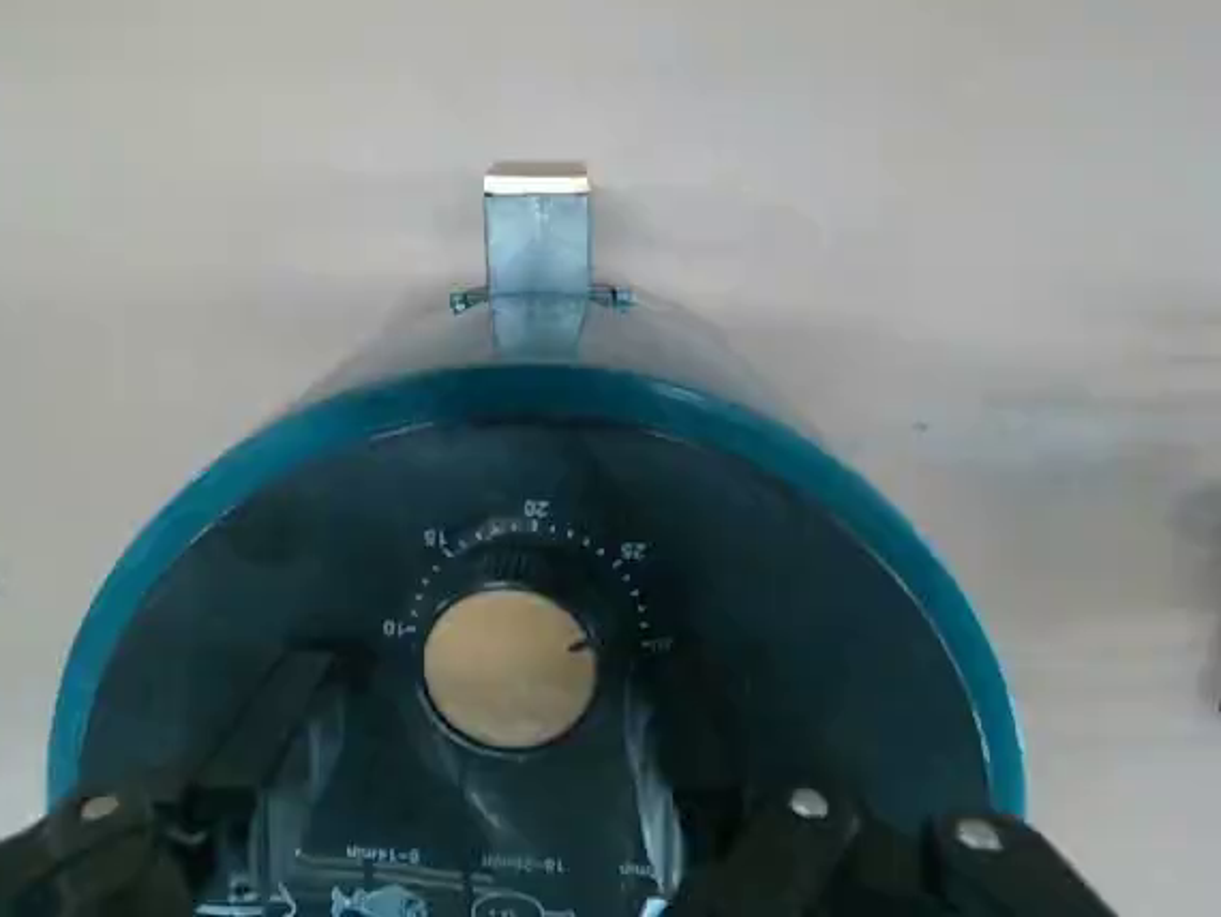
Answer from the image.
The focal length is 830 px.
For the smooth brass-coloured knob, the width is 30 mm.
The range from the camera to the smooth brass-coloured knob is 144 mm.
